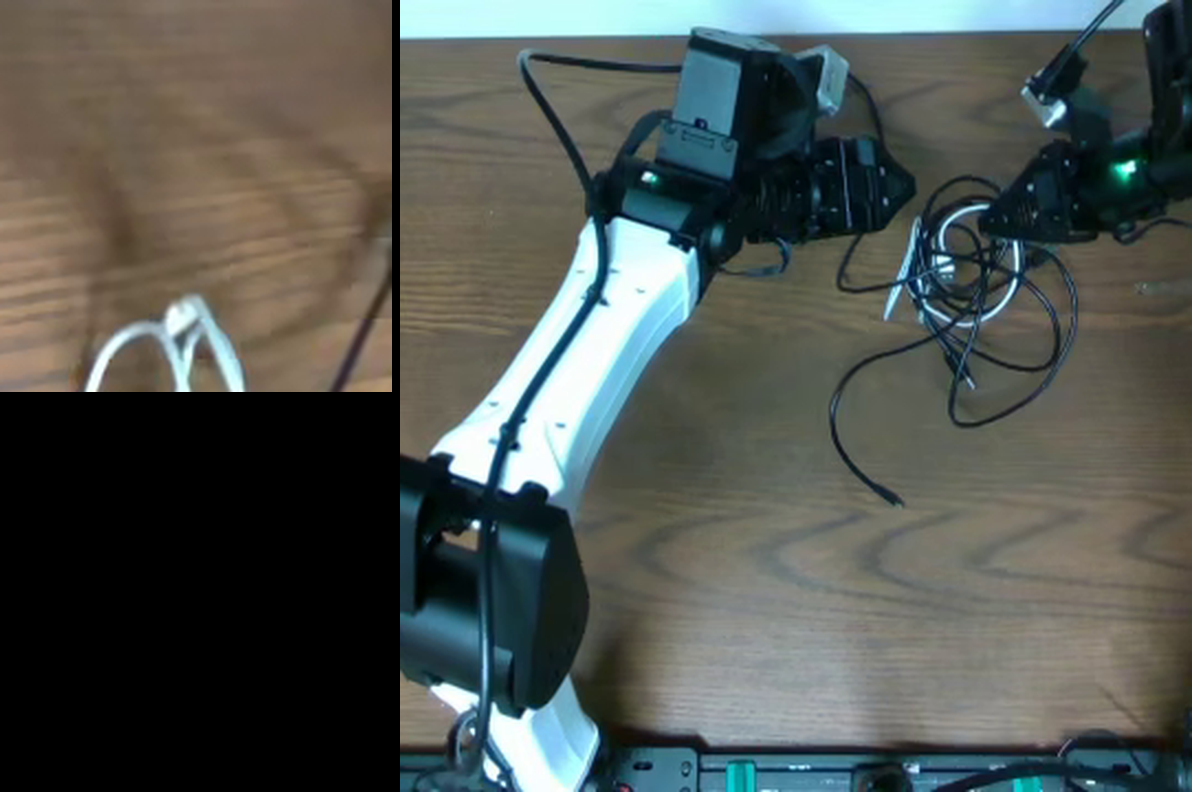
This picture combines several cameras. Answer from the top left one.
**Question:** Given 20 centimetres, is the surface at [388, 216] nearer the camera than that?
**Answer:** no

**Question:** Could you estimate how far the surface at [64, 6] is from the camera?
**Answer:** about 30.7 centimetres

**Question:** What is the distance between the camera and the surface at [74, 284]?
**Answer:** about 28.6 centimetres

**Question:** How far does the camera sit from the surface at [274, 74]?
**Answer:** about 33.9 centimetres

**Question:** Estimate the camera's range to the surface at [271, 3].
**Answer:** about 34.6 centimetres

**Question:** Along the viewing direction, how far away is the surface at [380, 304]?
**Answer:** about 33.8 centimetres

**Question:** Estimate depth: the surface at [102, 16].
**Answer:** about 31.2 centimetres

